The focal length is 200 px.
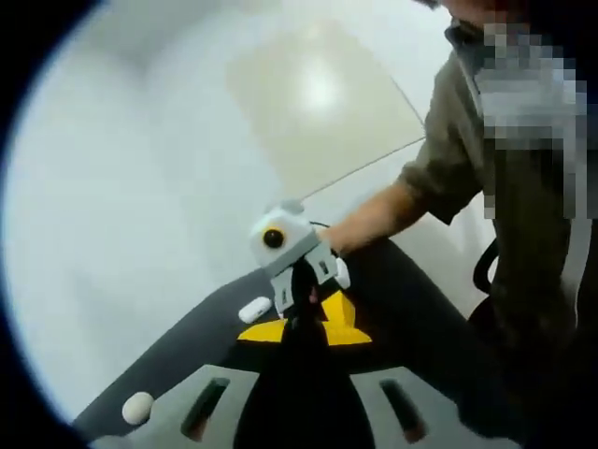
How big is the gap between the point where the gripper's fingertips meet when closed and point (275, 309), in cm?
18.5

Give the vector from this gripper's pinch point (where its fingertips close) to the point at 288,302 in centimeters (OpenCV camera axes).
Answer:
(-1.5, 2.6, 7.6)

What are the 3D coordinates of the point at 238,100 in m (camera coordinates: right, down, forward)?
(-0.273, -0.535, 0.652)

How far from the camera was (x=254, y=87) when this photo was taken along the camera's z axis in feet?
2.082

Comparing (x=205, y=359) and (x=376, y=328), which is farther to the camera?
(x=205, y=359)

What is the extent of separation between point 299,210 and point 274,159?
0.508 m

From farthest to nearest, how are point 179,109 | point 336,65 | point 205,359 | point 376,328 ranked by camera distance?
point 179,109 > point 336,65 > point 205,359 > point 376,328

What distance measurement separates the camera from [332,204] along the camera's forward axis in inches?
26.95

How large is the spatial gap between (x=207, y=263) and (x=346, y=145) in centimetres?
73.2

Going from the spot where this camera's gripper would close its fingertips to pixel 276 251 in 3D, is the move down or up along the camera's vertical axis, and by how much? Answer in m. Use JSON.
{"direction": "up", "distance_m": 0.027}

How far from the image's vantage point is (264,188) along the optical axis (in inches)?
27.65

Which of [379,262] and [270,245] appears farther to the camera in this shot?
[379,262]

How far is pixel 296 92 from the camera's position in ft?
2.053

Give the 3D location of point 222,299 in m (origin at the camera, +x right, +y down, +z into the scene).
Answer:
(-0.248, 0.207, 0.536)

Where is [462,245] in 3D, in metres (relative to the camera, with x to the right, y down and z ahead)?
(0.657, 0.060, 0.630)

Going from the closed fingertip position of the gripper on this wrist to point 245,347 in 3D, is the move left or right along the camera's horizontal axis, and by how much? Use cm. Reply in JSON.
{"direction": "left", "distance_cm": 2.4}

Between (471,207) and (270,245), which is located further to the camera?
(471,207)

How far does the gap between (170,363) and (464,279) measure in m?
1.045

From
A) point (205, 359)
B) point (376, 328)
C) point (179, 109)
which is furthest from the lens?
point (179, 109)

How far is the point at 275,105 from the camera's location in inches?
25.36

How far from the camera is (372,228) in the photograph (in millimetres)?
315

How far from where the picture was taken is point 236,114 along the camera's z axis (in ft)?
2.178

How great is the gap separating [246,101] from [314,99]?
0.903 ft

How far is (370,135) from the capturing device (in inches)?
24.76

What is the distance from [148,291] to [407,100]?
3.849ft

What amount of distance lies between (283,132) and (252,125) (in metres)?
0.130

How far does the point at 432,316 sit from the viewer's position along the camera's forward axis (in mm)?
118
